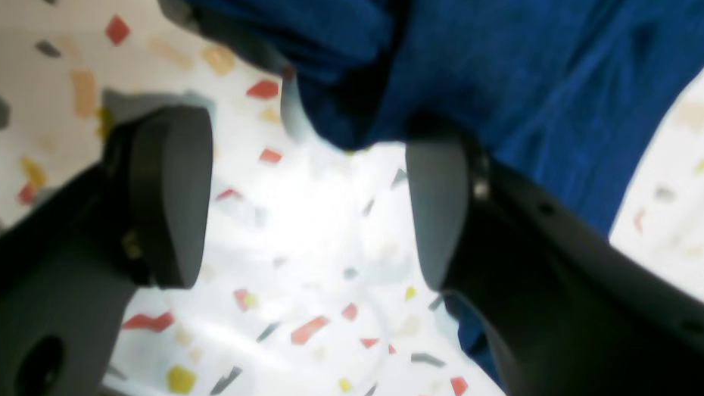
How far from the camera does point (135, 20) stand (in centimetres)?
13.6

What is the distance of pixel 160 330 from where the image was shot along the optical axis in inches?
7.02

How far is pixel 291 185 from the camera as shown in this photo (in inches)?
6.63

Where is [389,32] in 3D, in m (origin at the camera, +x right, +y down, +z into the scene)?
(0.010, -0.046, 0.115)

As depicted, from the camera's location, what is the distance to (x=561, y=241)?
0.233ft

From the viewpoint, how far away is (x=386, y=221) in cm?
18.3

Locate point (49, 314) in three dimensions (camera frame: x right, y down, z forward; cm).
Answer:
(-4.9, 1.9, 6.3)

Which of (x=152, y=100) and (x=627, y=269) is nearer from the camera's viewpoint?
(x=627, y=269)

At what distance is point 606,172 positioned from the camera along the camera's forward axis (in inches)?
6.97

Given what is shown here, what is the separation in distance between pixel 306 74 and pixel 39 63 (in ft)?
0.325

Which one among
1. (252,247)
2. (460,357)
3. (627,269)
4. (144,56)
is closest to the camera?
(627,269)

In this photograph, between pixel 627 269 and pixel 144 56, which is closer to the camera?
pixel 627 269

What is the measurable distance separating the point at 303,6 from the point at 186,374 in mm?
166

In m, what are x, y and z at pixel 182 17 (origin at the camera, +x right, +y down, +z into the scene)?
(-0.061, -0.065, 0.139)

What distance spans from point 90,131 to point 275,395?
0.473 feet

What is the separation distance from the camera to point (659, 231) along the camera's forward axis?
212mm

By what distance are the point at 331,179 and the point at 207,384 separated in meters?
0.112

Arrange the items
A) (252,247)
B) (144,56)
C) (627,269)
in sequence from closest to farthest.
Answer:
1. (627,269)
2. (144,56)
3. (252,247)

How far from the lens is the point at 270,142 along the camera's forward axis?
0.161 m

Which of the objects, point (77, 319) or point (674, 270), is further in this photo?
point (674, 270)

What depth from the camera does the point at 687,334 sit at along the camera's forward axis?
55mm

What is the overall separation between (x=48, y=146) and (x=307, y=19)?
112mm

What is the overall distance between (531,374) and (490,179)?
35mm
